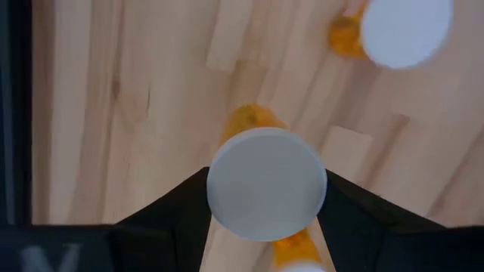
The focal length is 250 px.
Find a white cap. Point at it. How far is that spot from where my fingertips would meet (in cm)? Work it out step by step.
Where the fingertips would meet: pixel (266, 181), depth ≈ 11.0 cm
White cap: pixel (405, 25), depth ≈ 12.7 cm
Ahead = object depth − fingertip depth = 12.7 − 11.0 = 1.7 cm
Right of the fingertips ≈ 7.5 cm
Down from the fingertips ≈ -7.8 cm
Total distance = √(ahead² + right² + down²) = √(1.7² + 7.5² + (-7.8)²) = 11.0 cm
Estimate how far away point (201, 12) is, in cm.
18.1
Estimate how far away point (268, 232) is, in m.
0.092
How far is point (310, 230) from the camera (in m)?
0.254
